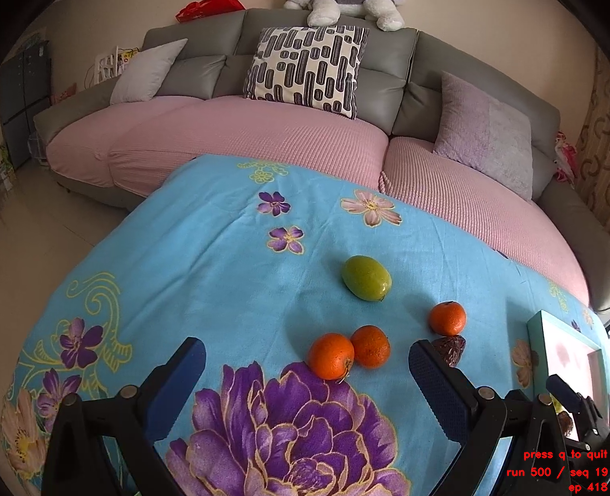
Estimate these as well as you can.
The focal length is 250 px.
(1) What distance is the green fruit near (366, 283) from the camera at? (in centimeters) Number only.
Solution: 21.3
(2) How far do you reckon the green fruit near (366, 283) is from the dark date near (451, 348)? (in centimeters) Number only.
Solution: 9.8
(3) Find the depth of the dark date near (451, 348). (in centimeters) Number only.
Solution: 17.1
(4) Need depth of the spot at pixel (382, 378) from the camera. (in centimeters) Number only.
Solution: 17.2
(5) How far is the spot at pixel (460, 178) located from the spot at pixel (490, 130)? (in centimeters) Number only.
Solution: 28.1
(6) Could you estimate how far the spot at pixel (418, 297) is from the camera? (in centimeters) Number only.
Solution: 23.7
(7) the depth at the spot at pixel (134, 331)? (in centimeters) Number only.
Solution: 15.4
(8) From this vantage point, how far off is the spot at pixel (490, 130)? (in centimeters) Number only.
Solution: 53.9
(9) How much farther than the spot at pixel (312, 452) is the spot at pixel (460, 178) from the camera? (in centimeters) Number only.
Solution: 38.3
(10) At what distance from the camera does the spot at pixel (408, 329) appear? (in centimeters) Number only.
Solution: 20.9
